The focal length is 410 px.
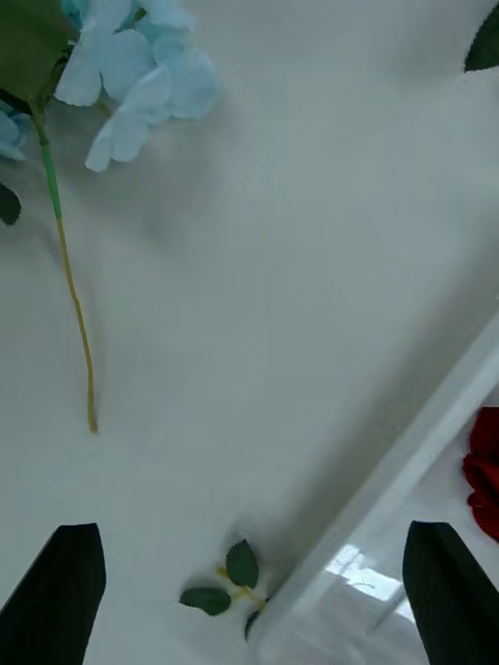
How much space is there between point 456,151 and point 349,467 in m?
0.212

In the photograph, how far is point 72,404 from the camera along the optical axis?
1.023ft

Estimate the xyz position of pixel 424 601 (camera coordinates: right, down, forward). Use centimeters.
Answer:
(4.2, 6.2, 9.4)

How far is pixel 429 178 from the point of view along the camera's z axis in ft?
0.792

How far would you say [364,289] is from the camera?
0.260 m

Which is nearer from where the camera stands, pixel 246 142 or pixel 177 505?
pixel 246 142

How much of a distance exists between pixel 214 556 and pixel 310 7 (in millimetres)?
379

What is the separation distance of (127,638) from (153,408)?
0.217m

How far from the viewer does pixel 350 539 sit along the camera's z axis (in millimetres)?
252

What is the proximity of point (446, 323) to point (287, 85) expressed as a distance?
0.176 metres

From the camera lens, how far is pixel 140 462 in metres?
0.312

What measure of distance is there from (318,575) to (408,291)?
19.1 centimetres

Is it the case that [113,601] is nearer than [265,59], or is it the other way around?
[265,59]

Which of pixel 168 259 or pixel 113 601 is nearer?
pixel 168 259

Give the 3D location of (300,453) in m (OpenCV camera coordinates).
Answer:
(0.040, 0.085, 0.289)

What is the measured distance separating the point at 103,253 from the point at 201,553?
0.790 ft

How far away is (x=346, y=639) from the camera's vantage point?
299 millimetres

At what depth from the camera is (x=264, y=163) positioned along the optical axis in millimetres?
255

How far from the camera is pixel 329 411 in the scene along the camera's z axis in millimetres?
280

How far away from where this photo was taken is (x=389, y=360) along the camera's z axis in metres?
0.266

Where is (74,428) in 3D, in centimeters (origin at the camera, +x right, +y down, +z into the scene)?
(-13.2, 7.4, 31.6)
